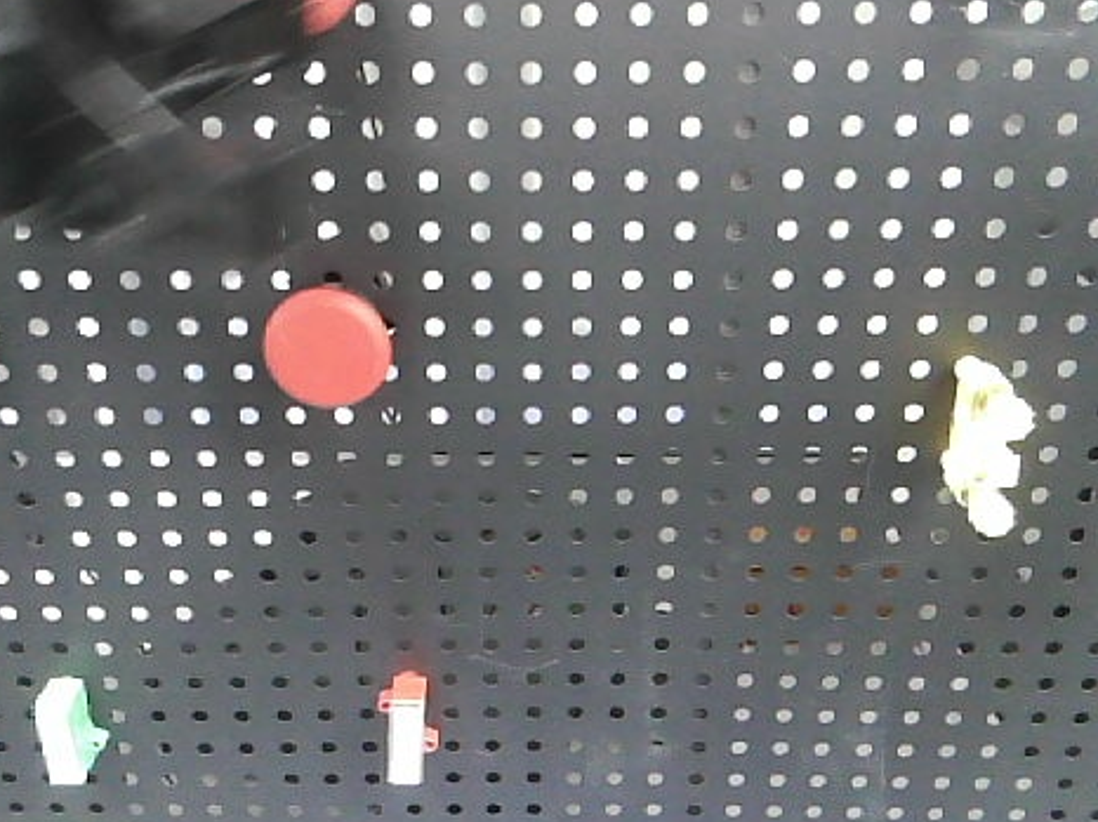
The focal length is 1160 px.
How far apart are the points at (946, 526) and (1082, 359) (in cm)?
7.2
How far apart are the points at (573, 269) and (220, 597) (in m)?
0.174
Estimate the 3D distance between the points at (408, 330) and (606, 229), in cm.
7.1
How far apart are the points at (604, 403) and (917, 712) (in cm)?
17.6
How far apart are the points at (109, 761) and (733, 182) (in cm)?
32.0
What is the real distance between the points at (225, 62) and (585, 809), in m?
0.315
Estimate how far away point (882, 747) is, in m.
0.450
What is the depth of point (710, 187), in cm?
35.1
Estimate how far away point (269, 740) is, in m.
0.447
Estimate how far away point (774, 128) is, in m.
0.344
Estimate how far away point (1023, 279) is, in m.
0.367
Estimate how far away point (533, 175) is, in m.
0.350
